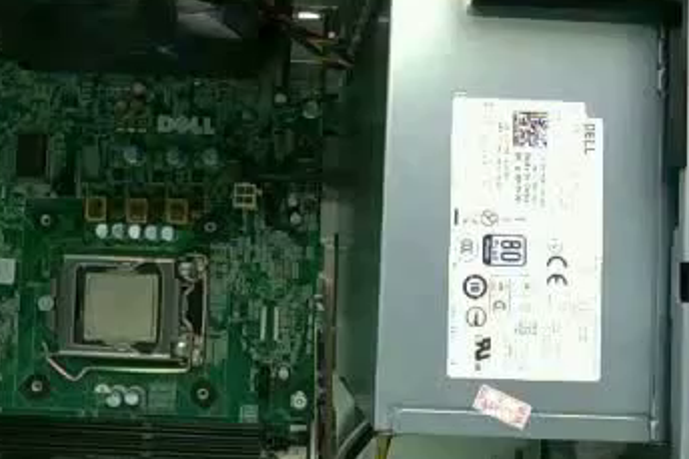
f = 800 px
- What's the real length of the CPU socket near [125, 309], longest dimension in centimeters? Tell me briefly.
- Lengthwise, the CPU socket near [125, 309] comes in at around 6.7 centimeters.
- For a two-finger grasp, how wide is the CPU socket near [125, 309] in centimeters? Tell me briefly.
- The CPU socket near [125, 309] has a width of 4.6 centimeters.
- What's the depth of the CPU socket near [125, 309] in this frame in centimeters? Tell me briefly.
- From the viewpoint of this photo, the CPU socket near [125, 309] is 35.3 centimeters away.
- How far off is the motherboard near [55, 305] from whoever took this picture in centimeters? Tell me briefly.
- From the lens, the motherboard near [55, 305] is about 35.6 centimeters away.
